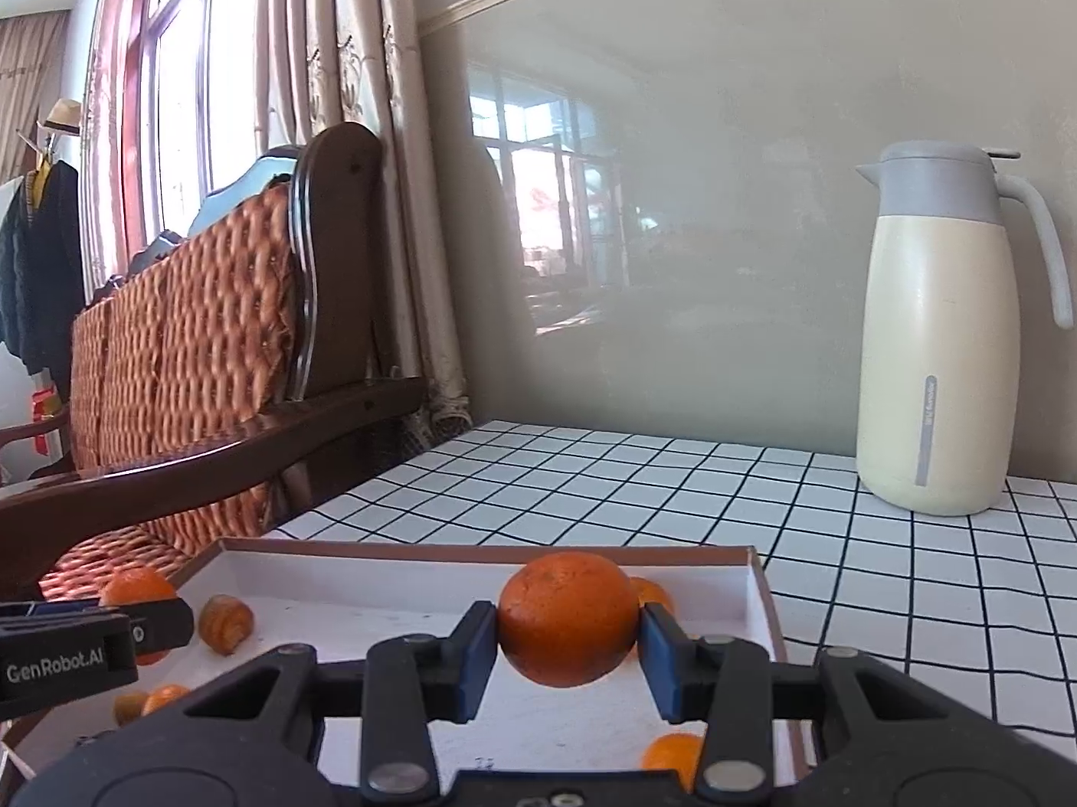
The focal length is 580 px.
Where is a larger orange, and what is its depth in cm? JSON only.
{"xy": [567, 614], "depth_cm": 13.4}
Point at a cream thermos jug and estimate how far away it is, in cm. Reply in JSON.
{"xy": [941, 320], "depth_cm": 32.2}
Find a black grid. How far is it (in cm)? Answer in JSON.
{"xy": [1048, 610], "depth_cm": 24.5}
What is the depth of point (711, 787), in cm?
5.5
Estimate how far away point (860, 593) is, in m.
0.301
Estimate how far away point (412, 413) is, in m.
0.678
